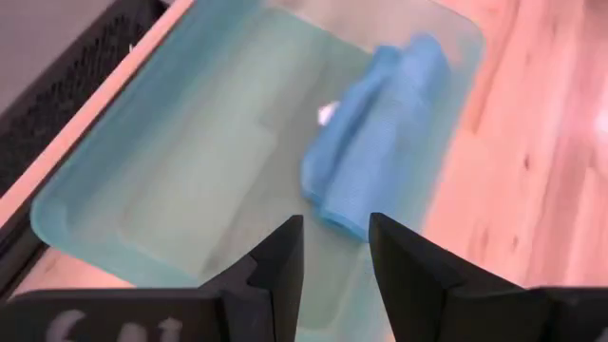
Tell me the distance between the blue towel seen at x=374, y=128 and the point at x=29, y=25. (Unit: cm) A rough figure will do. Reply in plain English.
It's about 29 cm.

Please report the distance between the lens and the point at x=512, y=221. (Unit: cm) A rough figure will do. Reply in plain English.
26 cm, roughly.

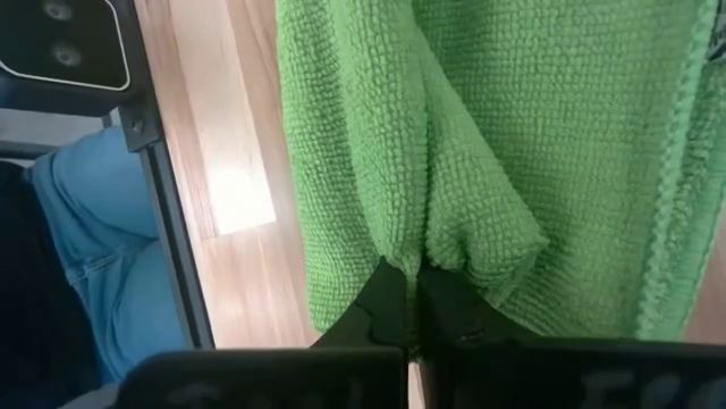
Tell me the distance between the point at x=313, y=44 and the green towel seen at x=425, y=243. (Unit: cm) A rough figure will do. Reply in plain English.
It's about 7 cm.

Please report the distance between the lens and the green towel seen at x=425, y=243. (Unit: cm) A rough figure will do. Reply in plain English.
10 cm, roughly.

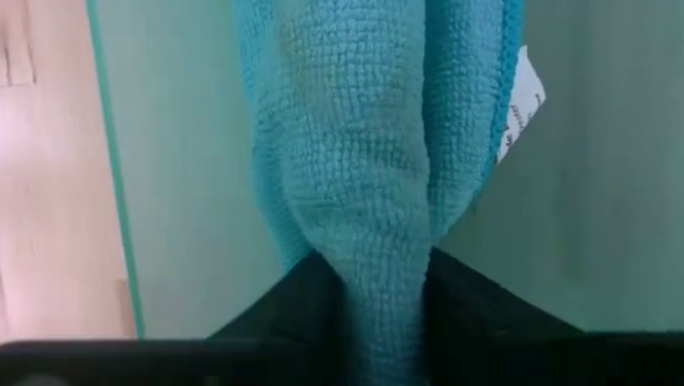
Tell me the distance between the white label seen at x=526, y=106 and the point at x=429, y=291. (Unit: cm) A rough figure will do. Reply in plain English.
It's about 6 cm.

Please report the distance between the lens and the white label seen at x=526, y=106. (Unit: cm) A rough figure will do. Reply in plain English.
11 cm, roughly.

